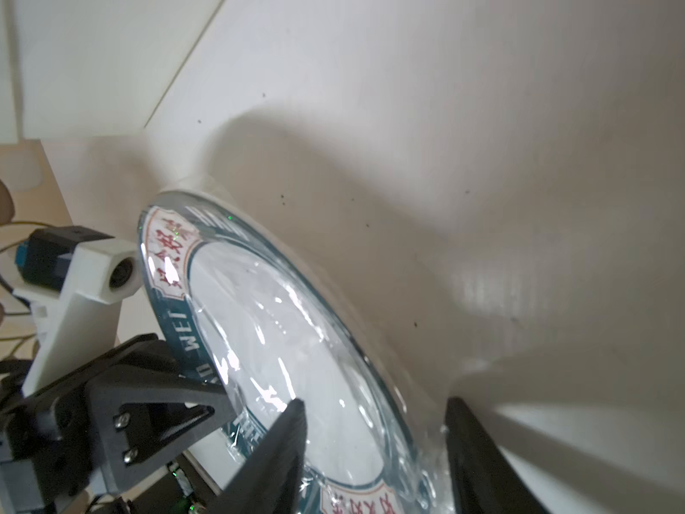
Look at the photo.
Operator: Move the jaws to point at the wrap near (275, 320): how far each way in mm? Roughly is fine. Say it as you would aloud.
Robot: Left forty-two millimetres and up eight millimetres.
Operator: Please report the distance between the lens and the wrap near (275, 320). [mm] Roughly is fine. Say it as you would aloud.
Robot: One hundred twenty-five millimetres.
